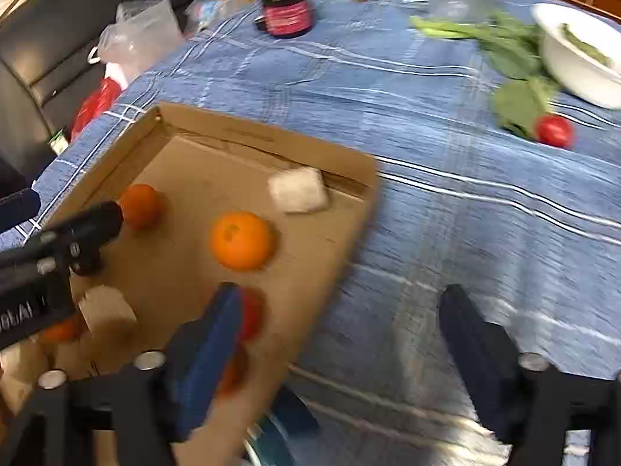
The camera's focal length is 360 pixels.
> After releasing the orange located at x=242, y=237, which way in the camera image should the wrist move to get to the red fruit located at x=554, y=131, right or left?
right
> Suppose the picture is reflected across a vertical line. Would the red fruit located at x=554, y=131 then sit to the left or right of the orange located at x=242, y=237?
left
